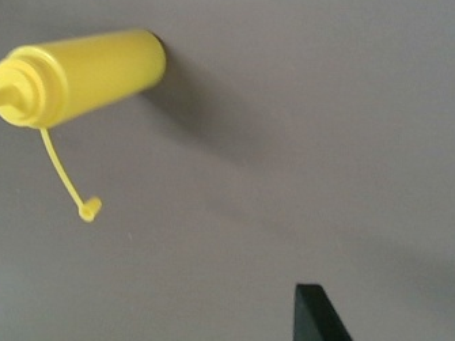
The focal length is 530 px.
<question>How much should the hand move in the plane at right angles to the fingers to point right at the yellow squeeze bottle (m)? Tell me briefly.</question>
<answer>Move 0.059m to the left and 0.056m up.</answer>
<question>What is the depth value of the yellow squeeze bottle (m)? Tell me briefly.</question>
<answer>Its depth is about 0.278m.</answer>
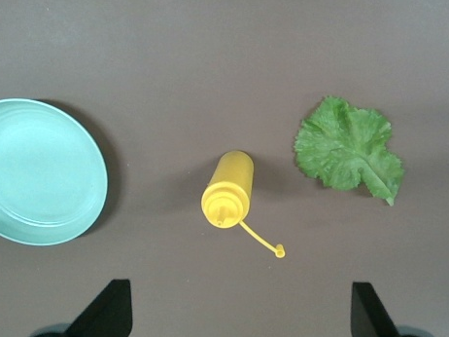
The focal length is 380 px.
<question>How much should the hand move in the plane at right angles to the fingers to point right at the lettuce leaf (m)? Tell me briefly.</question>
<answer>Move 0.108m to the right and 0.024m up.</answer>
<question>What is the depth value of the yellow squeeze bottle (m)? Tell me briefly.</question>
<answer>Its depth is about 0.355m.</answer>
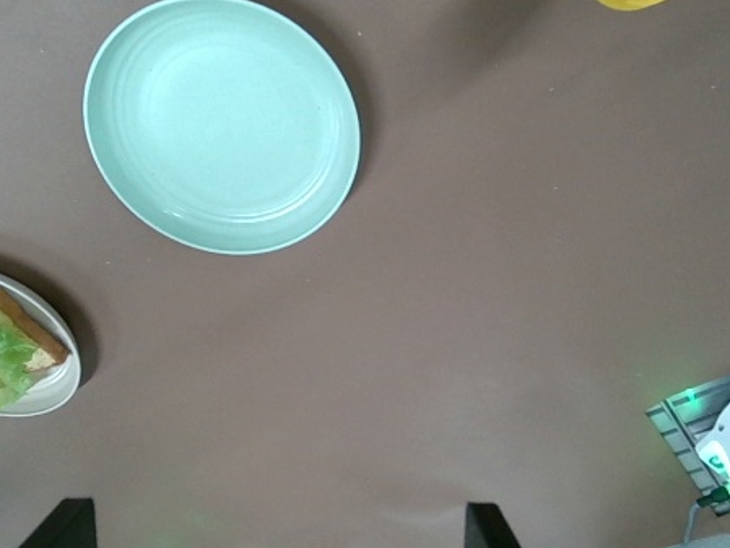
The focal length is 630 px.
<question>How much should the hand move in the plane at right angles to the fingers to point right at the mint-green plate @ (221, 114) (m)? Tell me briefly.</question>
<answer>Move 0.065m to the left and 0.151m up.</answer>
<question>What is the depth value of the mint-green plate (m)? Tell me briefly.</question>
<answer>Its depth is about 0.462m.</answer>
